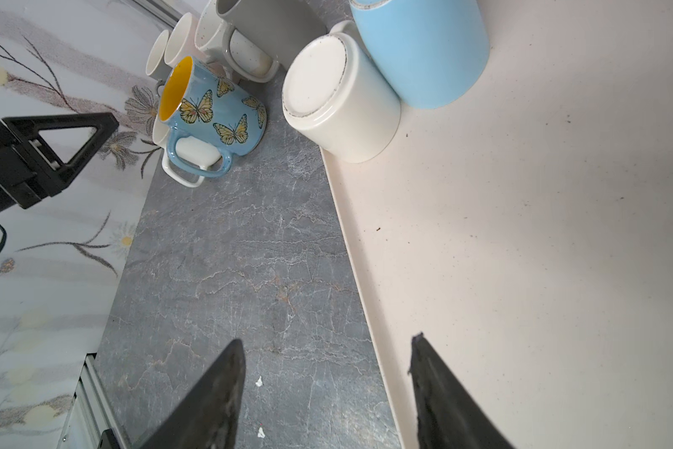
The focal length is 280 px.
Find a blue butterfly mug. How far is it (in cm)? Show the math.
Pixel: (208, 109)
Endpoints: (176, 165), (231, 82)
Size in the image = sqrt((231 - 176)^2 + (165 - 82)^2) = 100 px
Real size ≈ 12.2 cm
Distance from the camera = focal length * real size / size in the image = 280 * 12.2 / 100 = 34.2 cm
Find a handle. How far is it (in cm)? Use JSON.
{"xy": [247, 75], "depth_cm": 35.5}
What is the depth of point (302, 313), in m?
0.29
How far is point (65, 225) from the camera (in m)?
0.58
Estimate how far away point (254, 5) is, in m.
0.30
